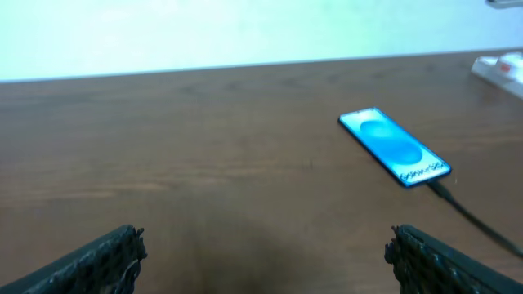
How far is the phone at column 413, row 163 from my fingertips in inches? Answer: Approximately 12.1 in.
